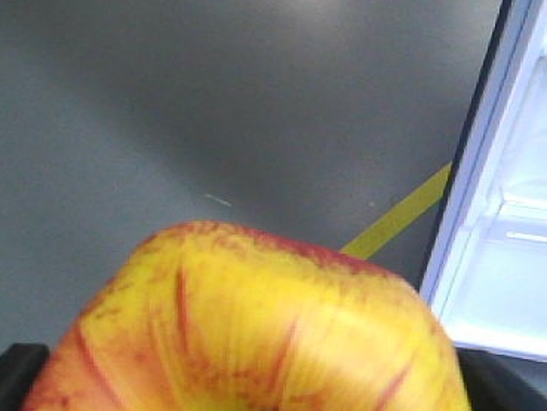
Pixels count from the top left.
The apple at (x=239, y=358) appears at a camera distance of 0.096 meters.
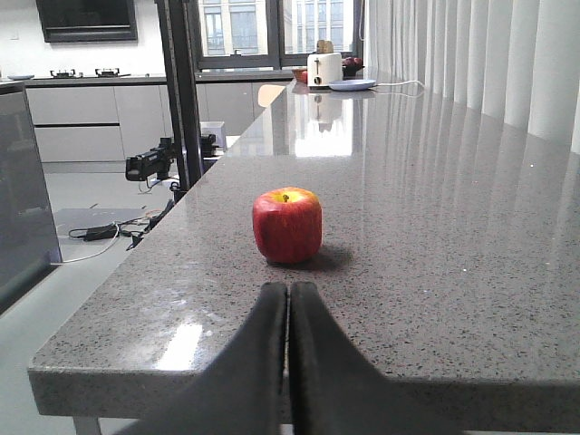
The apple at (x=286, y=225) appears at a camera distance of 0.406 meters.
